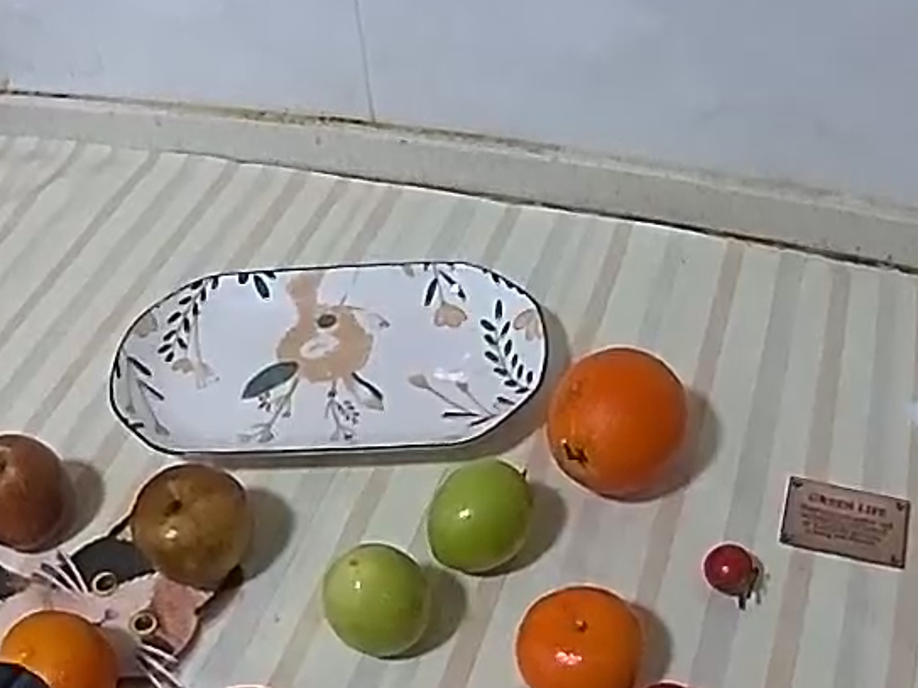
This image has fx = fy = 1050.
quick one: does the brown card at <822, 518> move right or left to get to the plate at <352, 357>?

Left

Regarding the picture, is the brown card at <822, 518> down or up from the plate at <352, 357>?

Down

